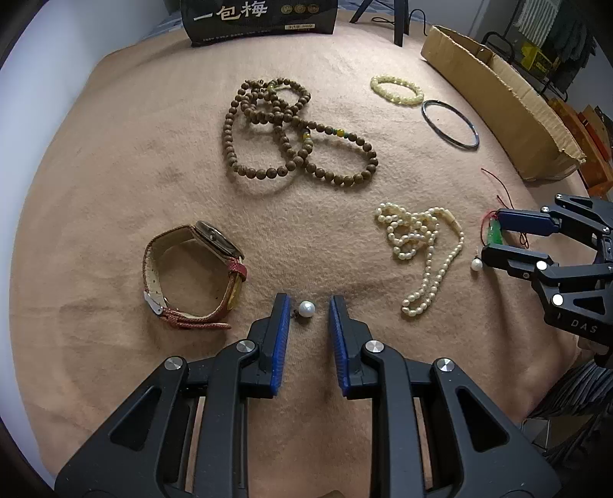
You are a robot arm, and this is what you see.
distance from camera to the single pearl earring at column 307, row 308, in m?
About 0.117 m from the camera.
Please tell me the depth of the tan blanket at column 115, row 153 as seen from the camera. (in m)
About 0.154 m.
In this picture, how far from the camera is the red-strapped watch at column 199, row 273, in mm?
123 mm or so.
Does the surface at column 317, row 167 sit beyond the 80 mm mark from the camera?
Yep.
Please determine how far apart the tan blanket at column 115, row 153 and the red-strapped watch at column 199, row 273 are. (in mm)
Approximately 157 mm.
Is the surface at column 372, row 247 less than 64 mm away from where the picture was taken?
Nope.
